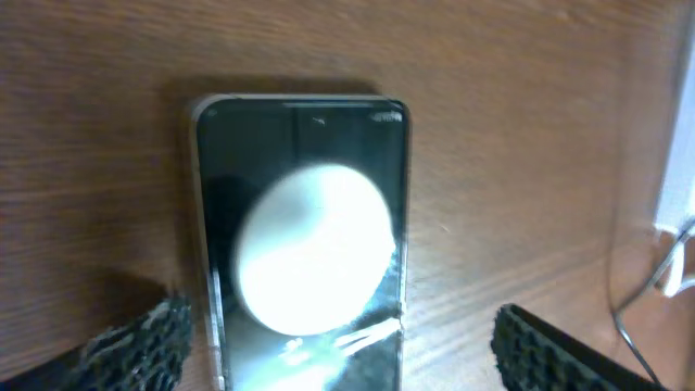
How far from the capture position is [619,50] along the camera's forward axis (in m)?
0.224

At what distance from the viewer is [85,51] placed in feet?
0.252

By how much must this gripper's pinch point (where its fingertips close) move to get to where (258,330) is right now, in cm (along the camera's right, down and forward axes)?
(-2.6, 0.6, 1.0)

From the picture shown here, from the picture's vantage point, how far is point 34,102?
74mm

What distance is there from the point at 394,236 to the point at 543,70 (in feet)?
0.414

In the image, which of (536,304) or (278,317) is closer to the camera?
(278,317)

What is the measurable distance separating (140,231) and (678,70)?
40.3 centimetres

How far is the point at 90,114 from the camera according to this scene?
7.9 cm

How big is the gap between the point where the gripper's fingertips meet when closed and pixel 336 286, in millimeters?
20

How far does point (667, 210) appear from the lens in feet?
1.080

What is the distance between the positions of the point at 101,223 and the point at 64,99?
2.9 centimetres

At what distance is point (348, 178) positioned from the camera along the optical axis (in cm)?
10.9

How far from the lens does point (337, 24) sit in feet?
0.360

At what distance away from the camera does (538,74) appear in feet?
0.579

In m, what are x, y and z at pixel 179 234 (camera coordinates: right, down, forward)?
(-0.045, 0.010, 0.095)

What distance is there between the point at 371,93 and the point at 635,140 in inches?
10.24

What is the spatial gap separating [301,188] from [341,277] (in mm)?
34

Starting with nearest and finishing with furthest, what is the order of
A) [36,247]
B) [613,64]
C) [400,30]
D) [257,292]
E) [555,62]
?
[36,247] < [257,292] < [400,30] < [555,62] < [613,64]

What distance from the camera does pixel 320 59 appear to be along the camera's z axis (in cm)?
10.9

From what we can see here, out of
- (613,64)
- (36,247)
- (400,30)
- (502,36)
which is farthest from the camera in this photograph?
(613,64)

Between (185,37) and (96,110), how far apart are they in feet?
0.089

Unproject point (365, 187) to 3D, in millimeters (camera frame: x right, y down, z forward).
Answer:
(5, -3, 114)

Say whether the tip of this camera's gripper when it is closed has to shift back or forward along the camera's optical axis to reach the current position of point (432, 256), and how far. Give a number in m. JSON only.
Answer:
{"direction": "forward", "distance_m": 0.061}

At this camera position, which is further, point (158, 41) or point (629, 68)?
point (629, 68)

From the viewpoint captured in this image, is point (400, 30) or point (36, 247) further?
point (400, 30)

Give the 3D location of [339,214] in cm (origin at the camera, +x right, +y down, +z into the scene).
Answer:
(-0.3, 0.6, 11.0)

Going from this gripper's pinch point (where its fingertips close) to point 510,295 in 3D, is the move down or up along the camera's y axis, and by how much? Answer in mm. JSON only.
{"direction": "down", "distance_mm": 24}
